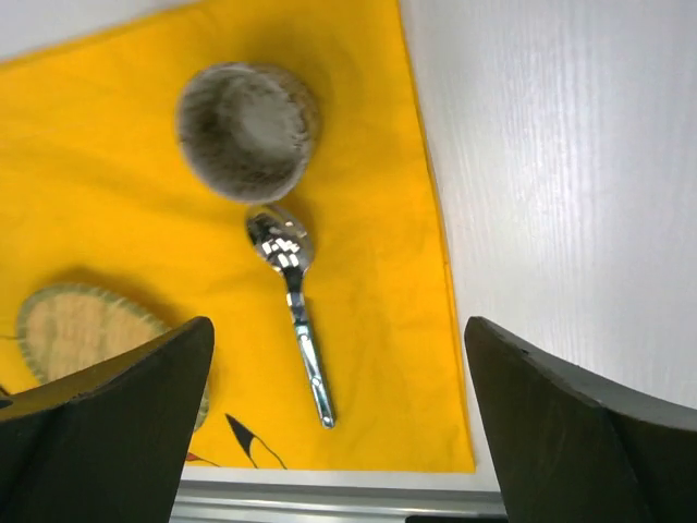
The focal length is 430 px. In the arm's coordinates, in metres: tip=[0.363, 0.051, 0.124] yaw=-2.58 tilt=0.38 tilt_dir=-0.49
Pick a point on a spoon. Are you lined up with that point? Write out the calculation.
Spoon: pixel (279, 239)
Where the gripper would land: (379, 199)
Offset right in the picture ~ -0.059 m
Offset up in the picture ~ -0.026 m
Picture right, in the arm's axes = (cos(yaw), sin(yaw)) = (cos(-2.58), sin(-2.58)) = (-0.846, -0.533)
Picture up, in the arm's axes = (-sin(yaw), cos(yaw)) = (0.533, -0.846)
Move = offset right * picture right + offset up * picture up = -0.059 * (-0.846, -0.533) + (-0.026) * (0.533, -0.846) = (0.036, 0.053) m
New position = tip + move = (0.363, 0.051) + (0.036, 0.053) = (0.399, 0.104) m
Length of the move = sqrt(0.036**2 + 0.053**2) = 0.064 m
Lined up (within 0.02 m)? 0.064 >= 0.02, so no
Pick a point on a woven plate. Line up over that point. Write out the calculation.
Woven plate: pixel (73, 326)
Where the gripper would land: (379, 199)
Offset right in the picture ~ -0.255 m
Offset up in the picture ~ -0.139 m
Picture right, in the arm's axes = (cos(yaw), sin(yaw)) = (cos(-2.58), sin(-2.58)) = (-0.846, -0.533)
Picture up, in the arm's axes = (-sin(yaw), cos(yaw)) = (0.533, -0.846)
Move = offset right * picture right + offset up * picture up = -0.255 * (-0.846, -0.533) + (-0.139) * (0.533, -0.846) = (0.142, 0.254) m
New position = tip + move = (0.363, 0.051) + (0.142, 0.254) = (0.505, 0.305) m
Length of the move = sqrt(0.142**2 + 0.254**2) = 0.291 m
Already lined up (within 0.02 m)? 0.291 >= 0.02, so no
